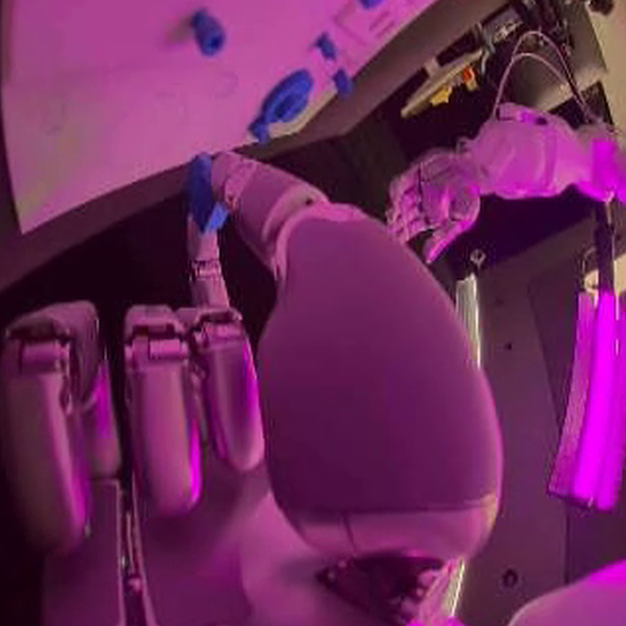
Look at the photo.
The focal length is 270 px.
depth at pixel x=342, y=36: 0.200 m
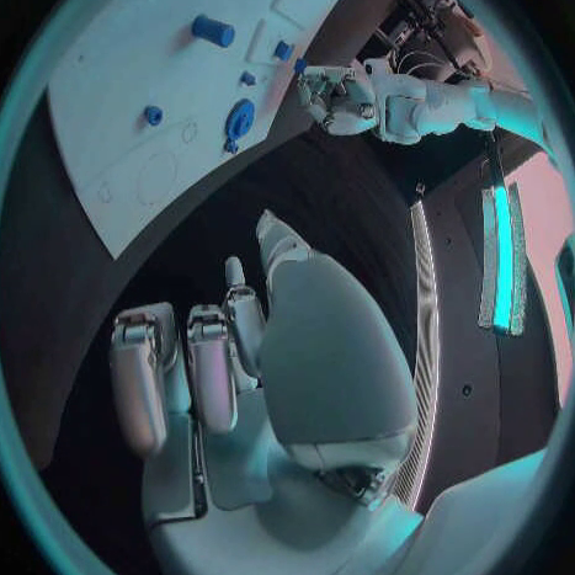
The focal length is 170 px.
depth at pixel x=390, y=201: 1.680 m
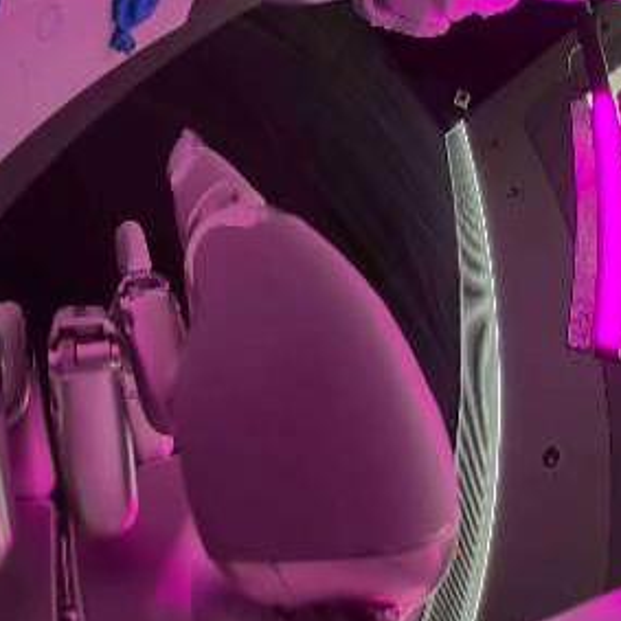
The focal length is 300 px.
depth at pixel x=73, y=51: 0.150 m
